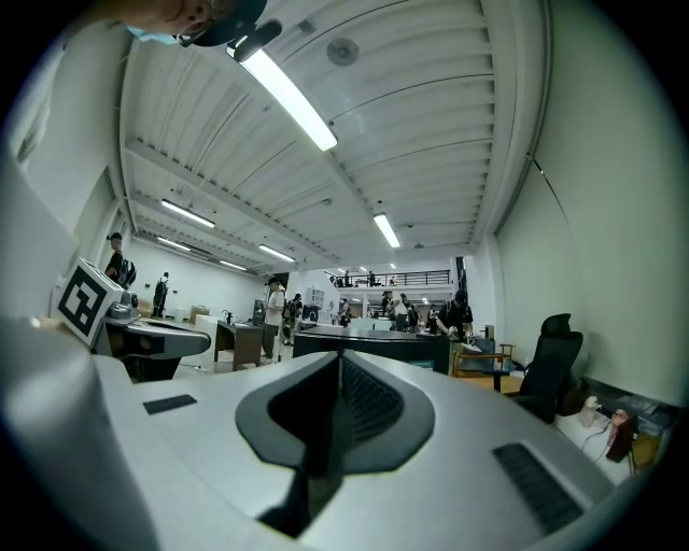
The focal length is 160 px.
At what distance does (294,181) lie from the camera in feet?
7.03

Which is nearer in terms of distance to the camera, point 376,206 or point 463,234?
point 376,206

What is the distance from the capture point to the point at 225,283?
16.430 feet

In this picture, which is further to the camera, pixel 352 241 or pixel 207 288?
pixel 207 288

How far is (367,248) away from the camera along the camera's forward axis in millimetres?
4160

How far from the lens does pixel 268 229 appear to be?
11.689 ft

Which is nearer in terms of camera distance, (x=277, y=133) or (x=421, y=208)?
(x=277, y=133)

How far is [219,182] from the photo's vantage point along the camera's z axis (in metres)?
2.06

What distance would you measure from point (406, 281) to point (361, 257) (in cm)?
177.0

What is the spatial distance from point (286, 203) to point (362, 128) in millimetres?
1795

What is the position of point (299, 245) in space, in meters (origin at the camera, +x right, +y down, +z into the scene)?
(-1.140, -0.662, 3.945)

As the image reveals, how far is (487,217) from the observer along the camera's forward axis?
2009 millimetres

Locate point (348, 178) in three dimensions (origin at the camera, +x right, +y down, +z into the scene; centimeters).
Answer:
(3.8, -126.6, 200.1)

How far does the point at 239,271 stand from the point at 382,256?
194.30 inches

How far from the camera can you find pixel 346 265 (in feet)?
15.04

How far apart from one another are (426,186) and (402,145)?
771mm

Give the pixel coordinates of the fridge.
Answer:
[258, 312]

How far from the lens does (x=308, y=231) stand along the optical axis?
3.59 meters
